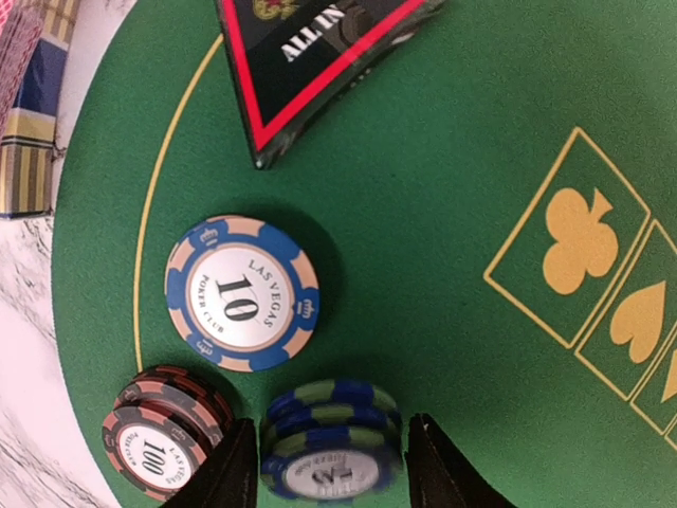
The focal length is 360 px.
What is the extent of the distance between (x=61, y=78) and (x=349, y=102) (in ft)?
0.32

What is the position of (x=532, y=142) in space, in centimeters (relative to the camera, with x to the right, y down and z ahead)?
(5.7, -3.1, 8.9)

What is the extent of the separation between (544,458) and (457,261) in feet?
0.28

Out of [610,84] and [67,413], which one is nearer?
[610,84]

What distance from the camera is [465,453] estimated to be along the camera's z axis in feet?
0.34

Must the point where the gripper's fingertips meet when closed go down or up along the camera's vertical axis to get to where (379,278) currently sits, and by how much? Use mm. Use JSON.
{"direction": "up", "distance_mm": 45}

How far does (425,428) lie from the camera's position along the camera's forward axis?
0.08 metres

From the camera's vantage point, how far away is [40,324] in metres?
0.10

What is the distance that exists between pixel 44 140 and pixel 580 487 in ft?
0.79

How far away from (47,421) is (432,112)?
0.18m

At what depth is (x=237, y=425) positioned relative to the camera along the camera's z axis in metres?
0.09

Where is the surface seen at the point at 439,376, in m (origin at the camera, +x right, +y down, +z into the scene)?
(0.032, 0.036, 0.099)

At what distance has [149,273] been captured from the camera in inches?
3.84

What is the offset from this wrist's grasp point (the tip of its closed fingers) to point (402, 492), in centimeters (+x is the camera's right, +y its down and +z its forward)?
(2.4, 3.1, 1.2)

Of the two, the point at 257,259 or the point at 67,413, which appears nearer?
the point at 257,259

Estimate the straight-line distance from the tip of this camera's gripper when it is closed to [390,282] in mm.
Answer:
46

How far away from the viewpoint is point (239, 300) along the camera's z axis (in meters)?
0.09

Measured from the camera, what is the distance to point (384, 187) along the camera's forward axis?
9.3cm

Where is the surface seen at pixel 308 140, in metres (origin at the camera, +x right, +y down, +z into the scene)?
(-0.006, -0.029, 0.091)

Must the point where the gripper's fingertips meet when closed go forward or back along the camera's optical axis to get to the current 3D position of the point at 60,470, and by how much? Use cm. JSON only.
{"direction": "forward", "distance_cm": 2.1}

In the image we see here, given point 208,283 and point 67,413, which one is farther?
point 67,413

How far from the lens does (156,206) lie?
95 millimetres

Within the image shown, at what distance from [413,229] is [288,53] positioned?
55mm

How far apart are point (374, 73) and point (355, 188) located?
3.2 centimetres

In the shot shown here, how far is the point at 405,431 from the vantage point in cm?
10.1
